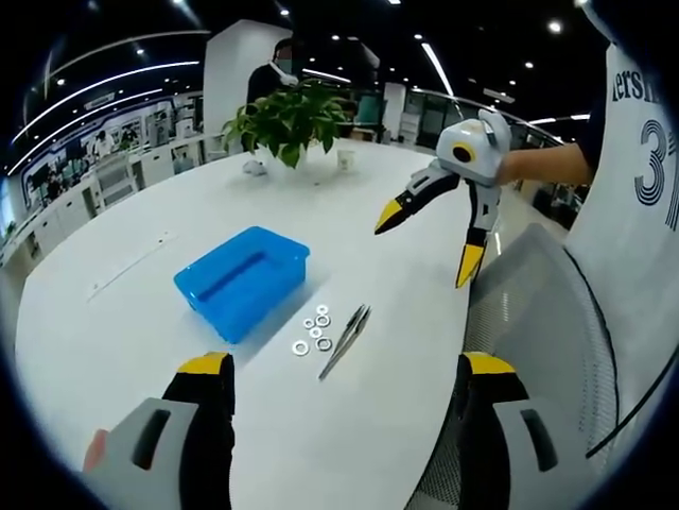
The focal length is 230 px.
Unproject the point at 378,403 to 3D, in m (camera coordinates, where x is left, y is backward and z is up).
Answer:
(-0.035, -0.194, -0.151)

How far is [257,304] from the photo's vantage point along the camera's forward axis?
247mm

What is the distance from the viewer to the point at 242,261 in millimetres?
344

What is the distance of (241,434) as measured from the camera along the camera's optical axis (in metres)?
0.148

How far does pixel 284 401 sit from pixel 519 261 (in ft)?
1.221

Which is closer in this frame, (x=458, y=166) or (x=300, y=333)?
(x=458, y=166)

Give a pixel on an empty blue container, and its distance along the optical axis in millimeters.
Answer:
(242, 278), 320 millimeters

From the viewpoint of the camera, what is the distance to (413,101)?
15.924 feet

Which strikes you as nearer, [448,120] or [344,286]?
[344,286]

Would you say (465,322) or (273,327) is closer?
(273,327)

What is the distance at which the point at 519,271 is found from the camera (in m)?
0.267

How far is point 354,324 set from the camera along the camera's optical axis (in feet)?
0.911

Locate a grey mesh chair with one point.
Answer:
[530, 320]

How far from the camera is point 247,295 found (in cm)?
29.4

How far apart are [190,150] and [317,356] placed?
13.604 feet

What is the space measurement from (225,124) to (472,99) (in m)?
6.345

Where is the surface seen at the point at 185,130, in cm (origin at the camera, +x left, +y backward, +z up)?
(242.5, -236.8, 192.7)

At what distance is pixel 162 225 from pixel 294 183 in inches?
16.68

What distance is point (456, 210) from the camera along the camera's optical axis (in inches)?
24.83
